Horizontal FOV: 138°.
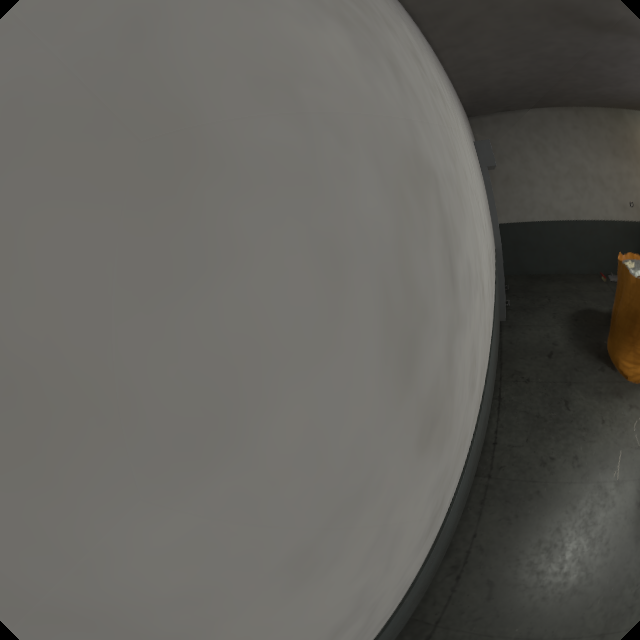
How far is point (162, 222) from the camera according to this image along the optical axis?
6.7cm

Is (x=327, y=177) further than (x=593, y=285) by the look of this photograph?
No

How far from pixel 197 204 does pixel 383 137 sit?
0.629 feet

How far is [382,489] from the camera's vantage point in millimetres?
190

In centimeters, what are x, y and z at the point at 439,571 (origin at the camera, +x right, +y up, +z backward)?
(70.0, -147.4, -93.3)

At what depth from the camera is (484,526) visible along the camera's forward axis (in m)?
1.074

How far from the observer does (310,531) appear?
0.120 metres

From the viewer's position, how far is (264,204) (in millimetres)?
98

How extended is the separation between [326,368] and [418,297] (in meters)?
0.144

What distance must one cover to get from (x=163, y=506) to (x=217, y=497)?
0.073 ft

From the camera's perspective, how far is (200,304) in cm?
7.9

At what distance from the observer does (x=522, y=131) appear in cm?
267.9

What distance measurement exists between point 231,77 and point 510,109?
5.198 m

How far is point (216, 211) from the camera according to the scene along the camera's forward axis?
8.2cm

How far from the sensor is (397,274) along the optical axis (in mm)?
195

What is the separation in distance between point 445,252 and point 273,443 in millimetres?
333

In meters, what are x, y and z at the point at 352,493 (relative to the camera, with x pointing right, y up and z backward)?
(0.022, -0.118, -0.152)

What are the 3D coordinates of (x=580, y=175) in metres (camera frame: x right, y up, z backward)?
(4.348, 2.412, -2.377)

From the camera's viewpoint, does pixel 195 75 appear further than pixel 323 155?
No

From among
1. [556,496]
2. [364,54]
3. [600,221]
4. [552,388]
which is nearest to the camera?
[364,54]

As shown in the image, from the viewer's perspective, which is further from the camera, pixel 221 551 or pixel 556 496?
pixel 556 496

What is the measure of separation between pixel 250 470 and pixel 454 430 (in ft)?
1.573

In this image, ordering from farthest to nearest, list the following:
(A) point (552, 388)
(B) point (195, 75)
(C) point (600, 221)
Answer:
1. (C) point (600, 221)
2. (A) point (552, 388)
3. (B) point (195, 75)
